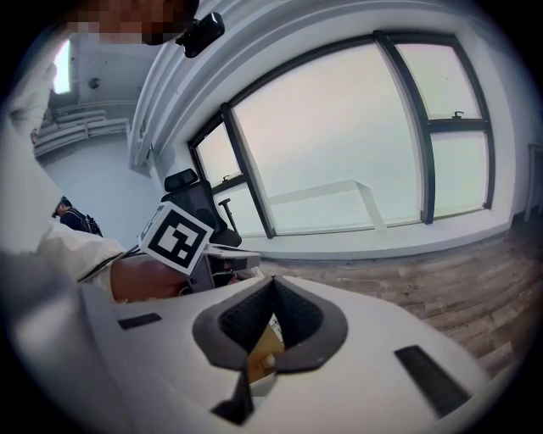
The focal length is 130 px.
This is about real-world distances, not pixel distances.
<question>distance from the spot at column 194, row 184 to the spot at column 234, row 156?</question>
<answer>0.60 metres</answer>
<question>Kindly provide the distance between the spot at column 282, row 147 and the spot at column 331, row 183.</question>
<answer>Approximately 0.60 metres.</answer>
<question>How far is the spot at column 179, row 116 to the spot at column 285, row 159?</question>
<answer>Roughly 1.59 metres.</answer>
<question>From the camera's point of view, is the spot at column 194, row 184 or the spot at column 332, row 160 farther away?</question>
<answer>The spot at column 194, row 184, it's more distant.</answer>
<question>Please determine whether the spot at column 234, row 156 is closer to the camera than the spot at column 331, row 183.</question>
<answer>no</answer>
